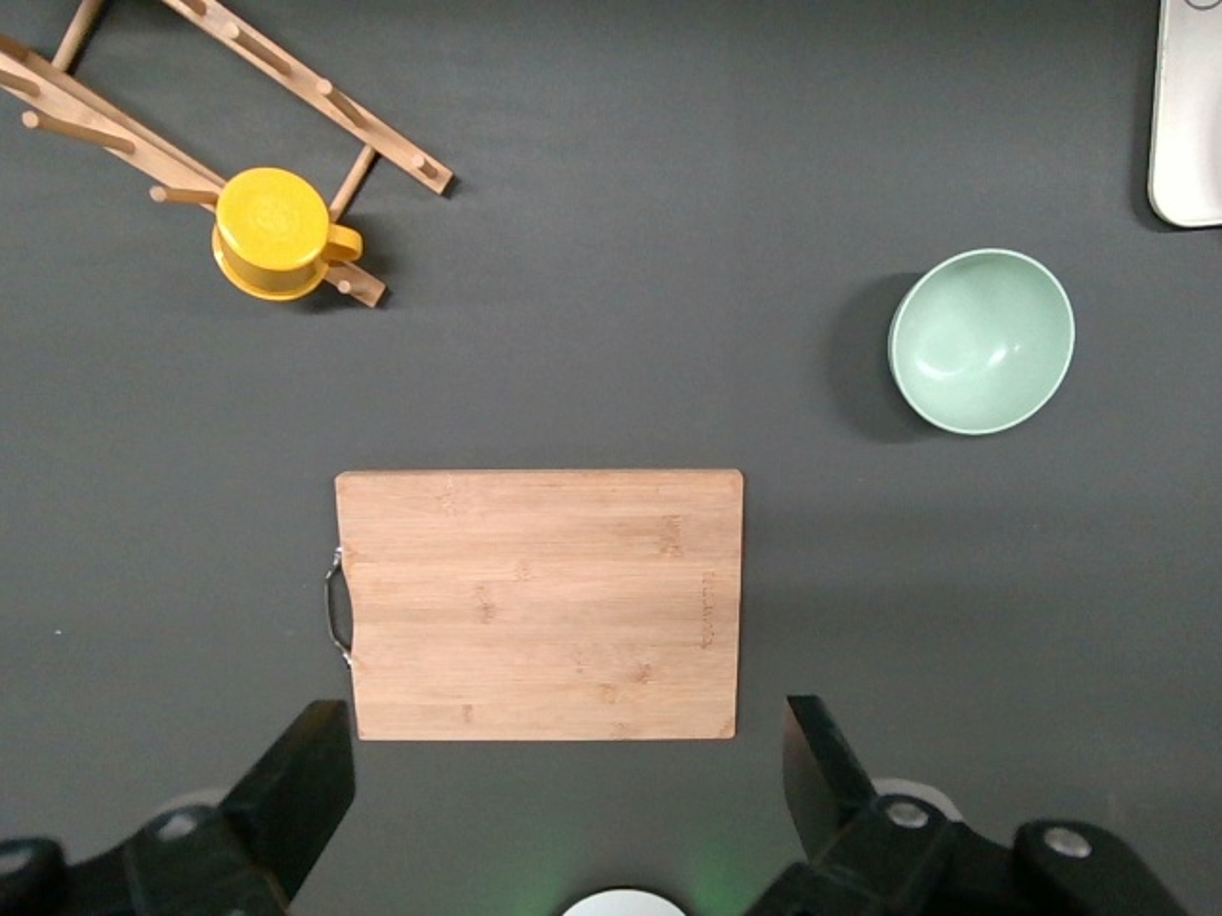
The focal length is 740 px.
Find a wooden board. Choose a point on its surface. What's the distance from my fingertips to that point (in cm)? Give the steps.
Where the fingertips would meet: pixel (570, 745), depth ≈ 16.4 cm
Wooden board: pixel (531, 605), depth ≈ 62.3 cm
Forward = object depth − fingertip depth = 62.3 − 16.4 = 45.9 cm
Right of the fingertips ≈ -6.1 cm
Down from the fingertips ≈ 5.5 cm
Total distance = √(forward² + right² + down²) = √(45.9² + (-6.1)² + 5.5²) = 46.6 cm
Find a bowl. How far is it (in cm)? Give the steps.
Position in the image: (982, 329)
Opposite edges: (921, 279), (1044, 402)
Size in pixels = √((1044 − 921)² + (402 − 279)²) = 174 px
Physical size ≈ 13.1 cm
Distance from the camera = focal length × physical size ÷ size in pixels = 740 × 13.1 ÷ 174 = 55.7 cm
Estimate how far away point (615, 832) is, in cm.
67.9
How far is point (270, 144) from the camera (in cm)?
56.1
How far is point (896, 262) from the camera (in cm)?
58.2
